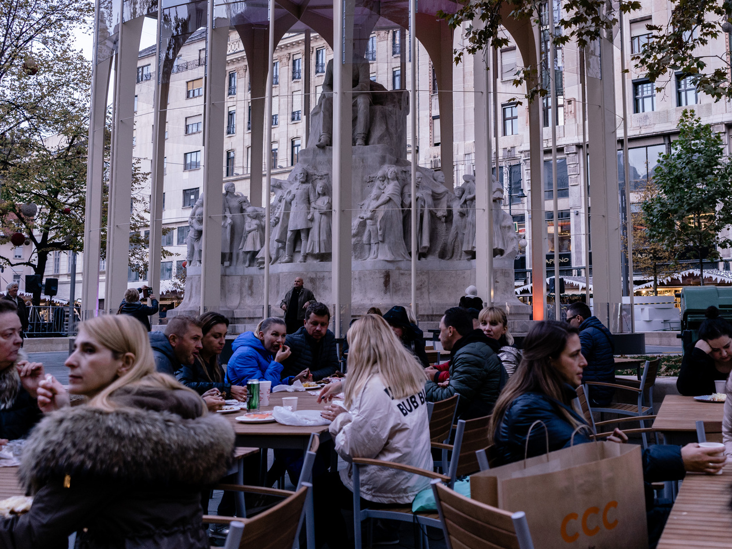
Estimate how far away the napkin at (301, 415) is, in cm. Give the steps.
Opposite edges: (273, 414), (329, 420)
Physical size ≈ 33.8 cm
Size in the image = √((329 - 273)² + (420 - 414)²) = 56 px
Focal length ≈ 870 px
Depth = focal length × physical size / size in the image = 870 × 33.8 / 56 = 525.1 cm
